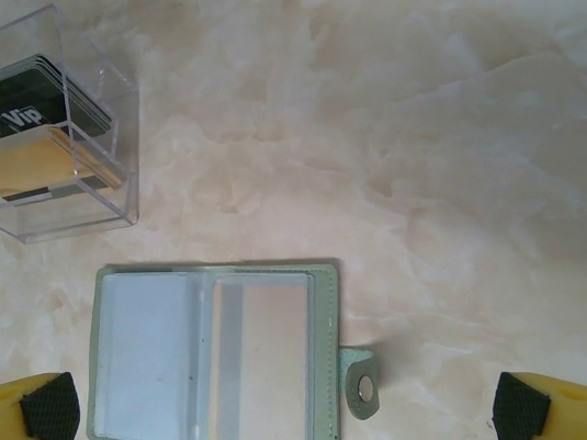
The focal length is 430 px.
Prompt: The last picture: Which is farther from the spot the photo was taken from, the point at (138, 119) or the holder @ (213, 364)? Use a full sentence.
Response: Between the point at (138, 119) and the holder @ (213, 364), the more distant from the lens is the point at (138, 119).

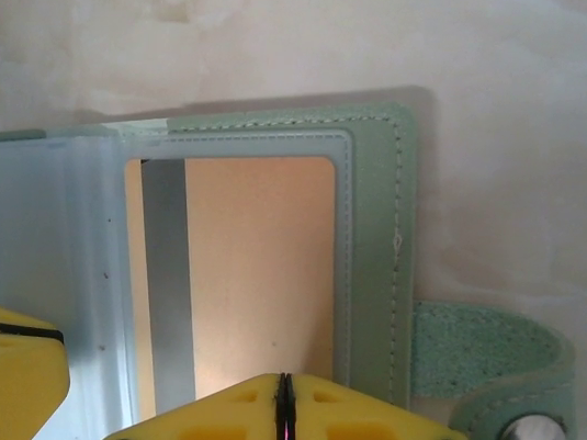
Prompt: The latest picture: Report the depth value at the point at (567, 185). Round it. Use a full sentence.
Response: The z-distance from the camera to the point at (567, 185) is 8 cm.

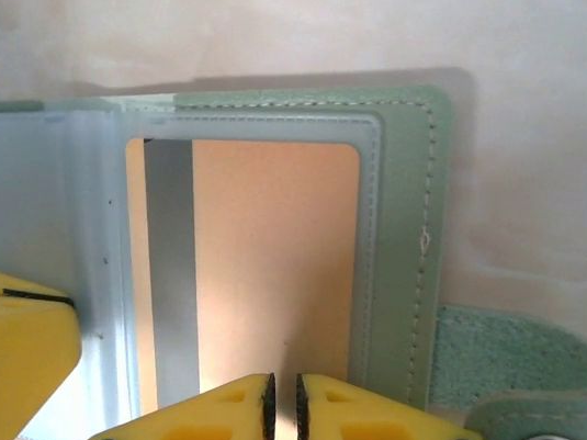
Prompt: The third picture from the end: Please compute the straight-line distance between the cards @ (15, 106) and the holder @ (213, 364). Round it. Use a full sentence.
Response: Taking depth into account, the cards @ (15, 106) and the holder @ (213, 364) are 19 cm apart.

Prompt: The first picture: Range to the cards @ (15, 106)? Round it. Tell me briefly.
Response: The cards @ (15, 106) appear at a camera distance of 25 cm.

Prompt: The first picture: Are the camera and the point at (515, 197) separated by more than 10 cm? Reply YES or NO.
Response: YES

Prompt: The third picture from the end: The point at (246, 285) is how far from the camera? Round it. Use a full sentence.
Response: The point at (246, 285) lies at roughly 23 cm from the camera.

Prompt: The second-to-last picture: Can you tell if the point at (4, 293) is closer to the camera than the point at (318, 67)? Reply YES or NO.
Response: NO

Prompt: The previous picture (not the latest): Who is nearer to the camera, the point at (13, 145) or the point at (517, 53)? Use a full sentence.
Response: Comparing the point at (13, 145) with the point at (517, 53), the nearer to the camera is the point at (517, 53).

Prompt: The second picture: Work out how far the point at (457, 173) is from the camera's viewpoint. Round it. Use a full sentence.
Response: The point at (457, 173) appears at a camera distance of 9 cm.

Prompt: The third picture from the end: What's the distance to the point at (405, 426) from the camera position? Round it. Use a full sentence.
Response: Seen from the camera, the point at (405, 426) lies at a depth of 19 cm.

